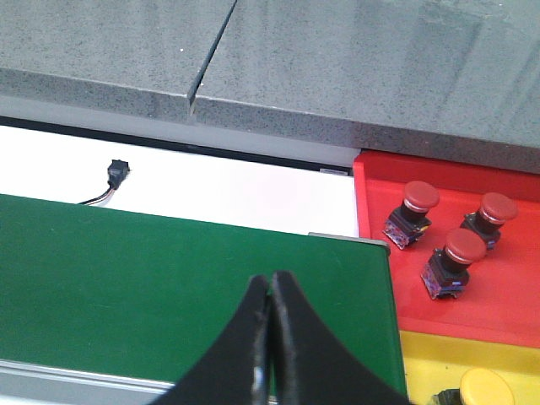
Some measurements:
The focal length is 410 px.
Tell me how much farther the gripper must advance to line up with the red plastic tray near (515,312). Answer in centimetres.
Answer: 26.6 centimetres.
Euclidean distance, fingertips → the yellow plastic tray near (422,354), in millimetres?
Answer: 324 millimetres.
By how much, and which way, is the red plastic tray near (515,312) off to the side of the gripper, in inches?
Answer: Right by 9.9 inches.
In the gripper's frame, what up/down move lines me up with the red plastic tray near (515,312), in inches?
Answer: Down by 7.7 inches.
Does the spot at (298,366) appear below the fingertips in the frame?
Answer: Yes.
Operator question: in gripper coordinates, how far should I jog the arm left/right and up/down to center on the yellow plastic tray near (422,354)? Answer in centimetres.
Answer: Right by 13.8 centimetres and down by 20.3 centimetres.
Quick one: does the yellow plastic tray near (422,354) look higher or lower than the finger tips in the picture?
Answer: Lower.
